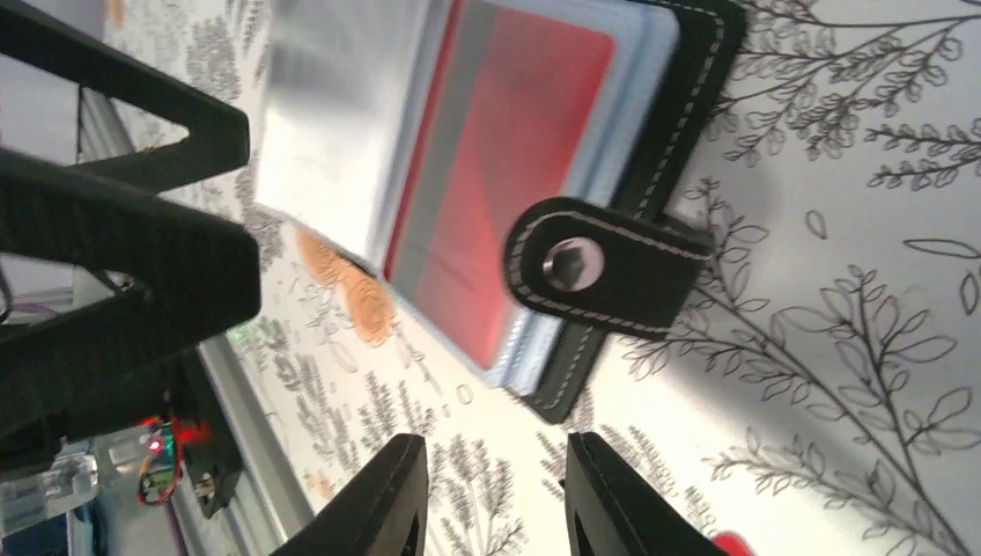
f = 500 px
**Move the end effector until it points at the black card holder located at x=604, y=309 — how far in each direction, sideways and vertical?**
18mm right, 29mm up.

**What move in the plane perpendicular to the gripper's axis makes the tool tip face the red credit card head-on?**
4mm right, 67mm up.

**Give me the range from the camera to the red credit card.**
117mm.

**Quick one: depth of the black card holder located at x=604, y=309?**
90mm.

